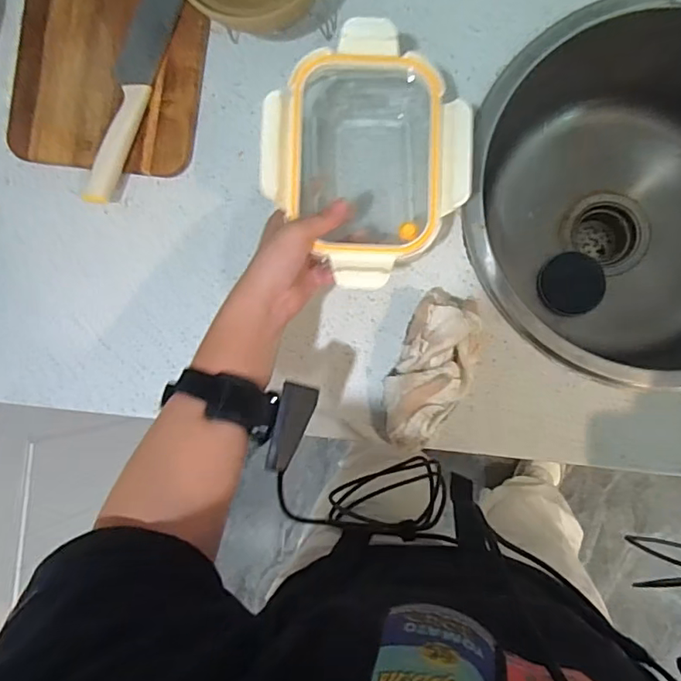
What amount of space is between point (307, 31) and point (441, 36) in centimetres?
14.3

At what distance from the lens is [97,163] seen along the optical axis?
0.581m

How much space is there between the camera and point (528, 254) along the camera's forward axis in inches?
28.04

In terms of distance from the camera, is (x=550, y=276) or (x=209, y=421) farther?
(x=550, y=276)

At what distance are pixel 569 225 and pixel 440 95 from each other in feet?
1.117

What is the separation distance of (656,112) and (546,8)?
24.5 centimetres

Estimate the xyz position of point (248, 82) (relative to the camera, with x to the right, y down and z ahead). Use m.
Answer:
(-0.097, -0.275, 0.588)

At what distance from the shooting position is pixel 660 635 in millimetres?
1101

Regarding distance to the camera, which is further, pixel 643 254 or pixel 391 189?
pixel 643 254

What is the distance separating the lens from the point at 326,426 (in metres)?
0.561

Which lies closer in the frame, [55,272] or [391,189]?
[391,189]

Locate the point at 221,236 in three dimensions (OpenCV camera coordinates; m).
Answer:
(-0.128, -0.112, 0.597)

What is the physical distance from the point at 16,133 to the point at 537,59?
1.792 ft

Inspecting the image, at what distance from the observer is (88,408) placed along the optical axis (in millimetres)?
623

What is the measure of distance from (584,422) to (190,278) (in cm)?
43.8

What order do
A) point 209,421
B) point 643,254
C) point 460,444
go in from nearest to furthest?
point 209,421 < point 460,444 < point 643,254

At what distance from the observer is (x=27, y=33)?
606 millimetres

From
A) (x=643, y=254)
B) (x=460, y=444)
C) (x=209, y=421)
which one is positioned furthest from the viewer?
(x=643, y=254)

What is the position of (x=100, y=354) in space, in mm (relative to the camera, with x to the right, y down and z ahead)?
(-268, 15, 624)

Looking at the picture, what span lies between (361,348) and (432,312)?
9.4 cm

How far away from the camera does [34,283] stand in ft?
2.081

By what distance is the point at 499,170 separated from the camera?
693mm

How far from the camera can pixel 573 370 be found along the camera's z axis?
0.525 metres
